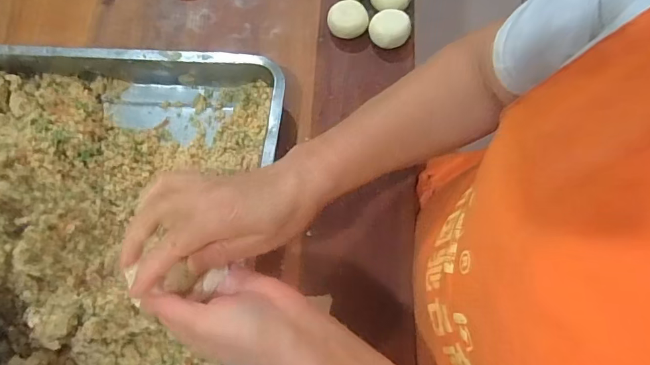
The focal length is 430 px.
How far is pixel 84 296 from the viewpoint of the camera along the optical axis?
391mm

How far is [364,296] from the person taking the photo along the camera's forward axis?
1.481ft

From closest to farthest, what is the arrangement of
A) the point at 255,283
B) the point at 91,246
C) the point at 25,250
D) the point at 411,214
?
the point at 255,283 → the point at 25,250 → the point at 91,246 → the point at 411,214

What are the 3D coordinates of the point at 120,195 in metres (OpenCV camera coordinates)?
(-0.215, 0.014, 0.445)

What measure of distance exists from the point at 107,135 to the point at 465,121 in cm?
39.0

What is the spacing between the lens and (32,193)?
0.39 m

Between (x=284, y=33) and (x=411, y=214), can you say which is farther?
(x=284, y=33)

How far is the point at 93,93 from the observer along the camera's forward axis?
0.51 m

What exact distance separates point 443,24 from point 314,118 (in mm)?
1212

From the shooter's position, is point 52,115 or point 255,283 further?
point 52,115

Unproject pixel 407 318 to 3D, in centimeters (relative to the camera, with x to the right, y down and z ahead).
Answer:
(8.2, 13.7, 44.5)

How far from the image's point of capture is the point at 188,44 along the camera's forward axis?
1.753ft

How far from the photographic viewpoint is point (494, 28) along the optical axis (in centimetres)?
38.1

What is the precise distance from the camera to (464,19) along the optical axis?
1.53 meters

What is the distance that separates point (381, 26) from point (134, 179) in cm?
34.1

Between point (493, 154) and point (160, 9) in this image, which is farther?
point (160, 9)

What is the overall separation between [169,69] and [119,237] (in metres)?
0.20

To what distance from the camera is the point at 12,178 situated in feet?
1.23

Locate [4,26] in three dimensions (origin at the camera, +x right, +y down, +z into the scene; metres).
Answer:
(-0.432, -0.210, 0.557)

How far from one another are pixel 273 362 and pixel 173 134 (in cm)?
32.1

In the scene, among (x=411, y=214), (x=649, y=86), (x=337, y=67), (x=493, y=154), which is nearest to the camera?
(x=649, y=86)

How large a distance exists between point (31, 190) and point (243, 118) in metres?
0.23

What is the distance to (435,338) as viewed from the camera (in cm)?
37.1
